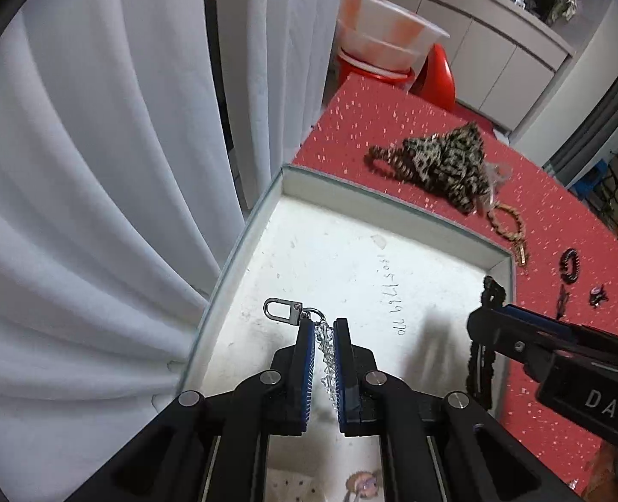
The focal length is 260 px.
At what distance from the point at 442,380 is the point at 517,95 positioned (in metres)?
1.728

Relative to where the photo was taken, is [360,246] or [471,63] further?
[471,63]

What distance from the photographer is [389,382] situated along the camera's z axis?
74 millimetres

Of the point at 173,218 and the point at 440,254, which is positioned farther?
the point at 173,218

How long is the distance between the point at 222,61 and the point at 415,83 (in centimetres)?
60.2

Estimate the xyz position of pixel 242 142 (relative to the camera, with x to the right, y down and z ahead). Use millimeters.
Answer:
(-149, -239, 541)

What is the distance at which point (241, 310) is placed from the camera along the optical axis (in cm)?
17.8

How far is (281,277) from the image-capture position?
19.0 cm

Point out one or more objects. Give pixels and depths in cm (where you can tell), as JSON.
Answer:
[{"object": "tray", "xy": [407, 223], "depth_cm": 20.1}, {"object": "crystal chain", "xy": [326, 351]}]

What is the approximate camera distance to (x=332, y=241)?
20.5cm

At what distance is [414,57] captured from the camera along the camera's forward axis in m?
0.716

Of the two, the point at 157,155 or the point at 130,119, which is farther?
the point at 157,155

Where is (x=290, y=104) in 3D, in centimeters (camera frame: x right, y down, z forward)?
(-5.6, -40.7, 65.6)

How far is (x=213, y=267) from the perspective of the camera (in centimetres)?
51.8

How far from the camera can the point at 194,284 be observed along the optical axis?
1.652ft

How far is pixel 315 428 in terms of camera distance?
5.74 inches

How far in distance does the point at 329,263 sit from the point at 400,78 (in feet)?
3.288

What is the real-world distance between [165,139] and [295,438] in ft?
1.116
